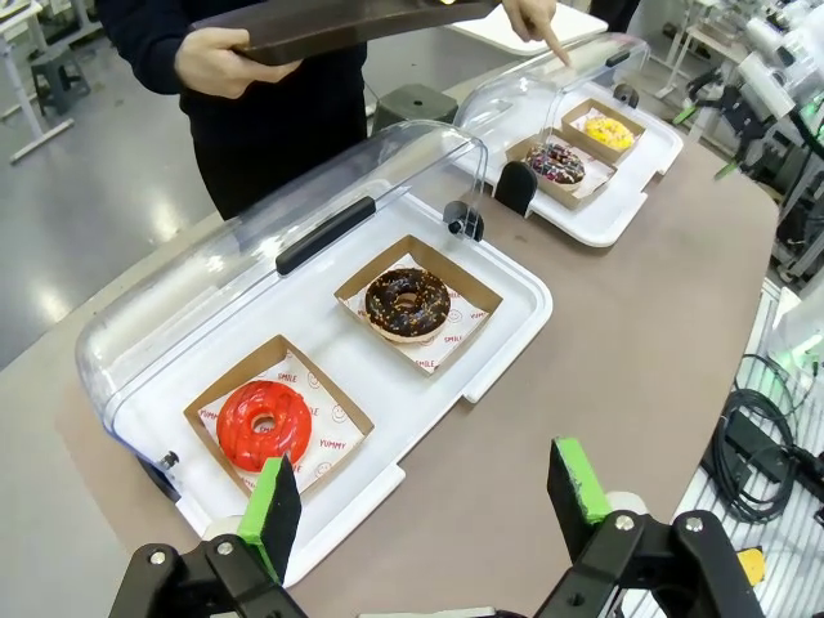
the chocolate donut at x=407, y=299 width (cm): 9.0
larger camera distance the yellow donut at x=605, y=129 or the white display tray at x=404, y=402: yellow donut
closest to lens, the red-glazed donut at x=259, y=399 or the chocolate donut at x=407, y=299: red-glazed donut
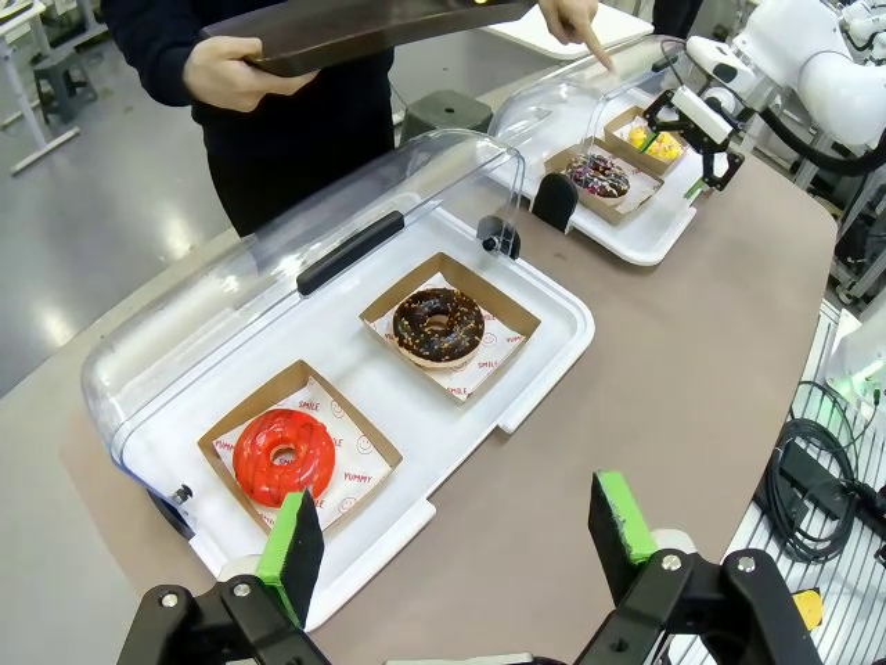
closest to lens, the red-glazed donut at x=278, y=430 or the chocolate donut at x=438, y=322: red-glazed donut
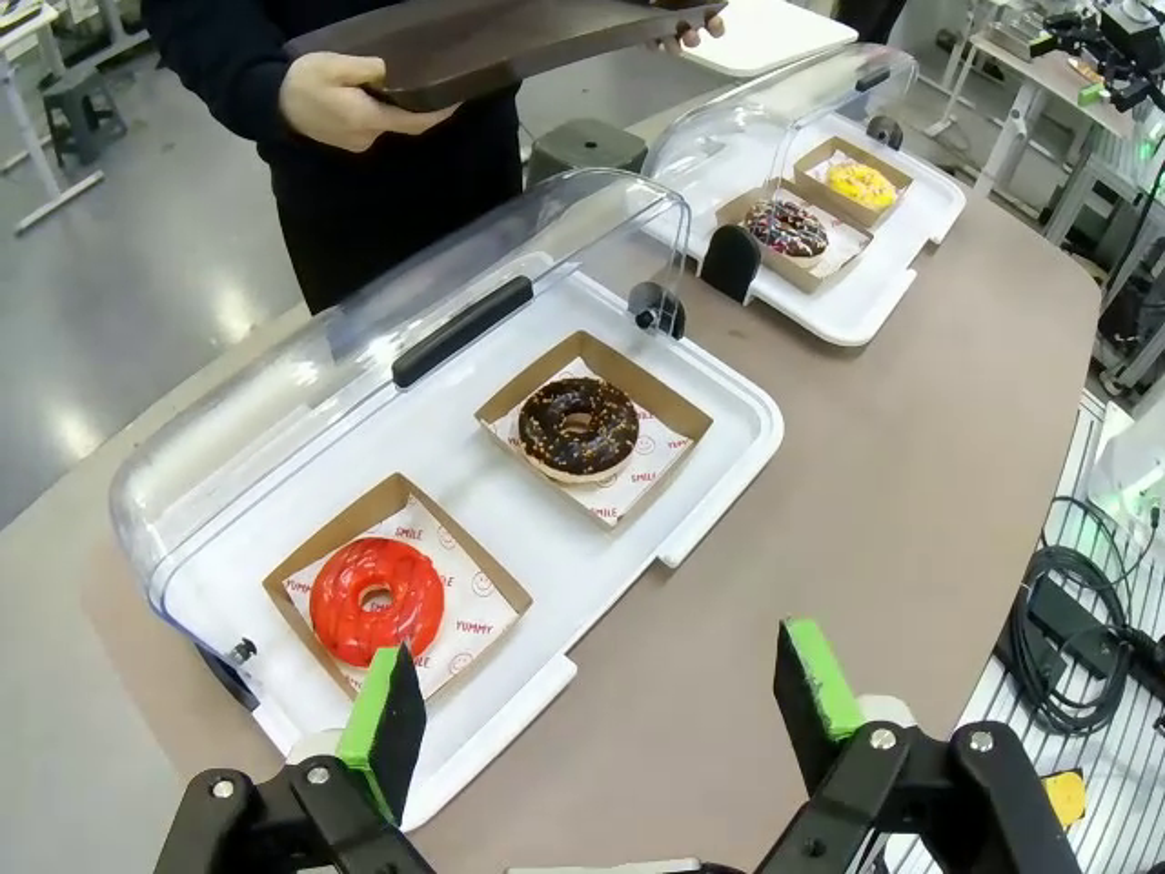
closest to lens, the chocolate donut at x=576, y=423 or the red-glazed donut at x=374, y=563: red-glazed donut
